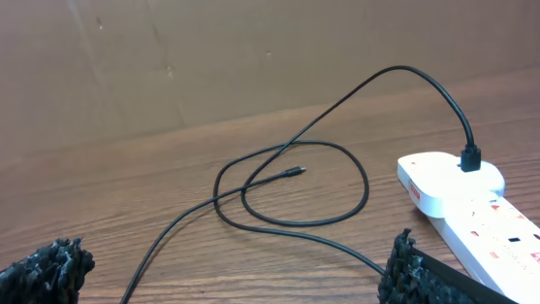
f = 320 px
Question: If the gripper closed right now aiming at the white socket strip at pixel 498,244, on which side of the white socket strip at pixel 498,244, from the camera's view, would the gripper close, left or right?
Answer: left

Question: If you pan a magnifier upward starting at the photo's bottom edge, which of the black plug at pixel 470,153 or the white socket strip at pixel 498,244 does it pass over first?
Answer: the white socket strip

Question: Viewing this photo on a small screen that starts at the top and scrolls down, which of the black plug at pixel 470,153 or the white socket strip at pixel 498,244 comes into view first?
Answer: the black plug

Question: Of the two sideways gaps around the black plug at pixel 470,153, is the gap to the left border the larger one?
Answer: yes

